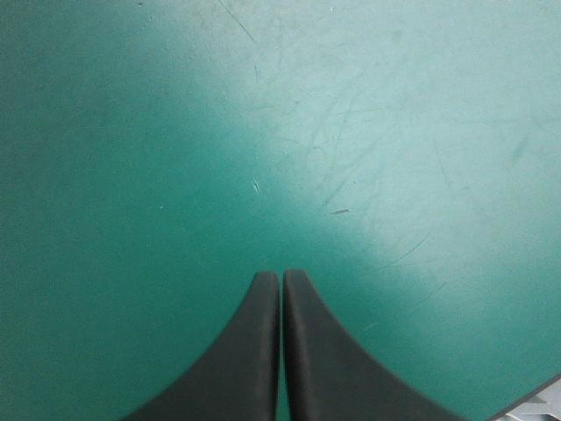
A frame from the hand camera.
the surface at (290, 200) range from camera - 248 mm
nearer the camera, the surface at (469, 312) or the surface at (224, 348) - the surface at (224, 348)
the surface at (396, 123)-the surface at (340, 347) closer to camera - the surface at (340, 347)
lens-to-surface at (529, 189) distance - 229 mm
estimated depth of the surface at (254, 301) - 97 mm
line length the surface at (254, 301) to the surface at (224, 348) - 19 mm
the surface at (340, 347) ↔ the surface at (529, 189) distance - 194 mm
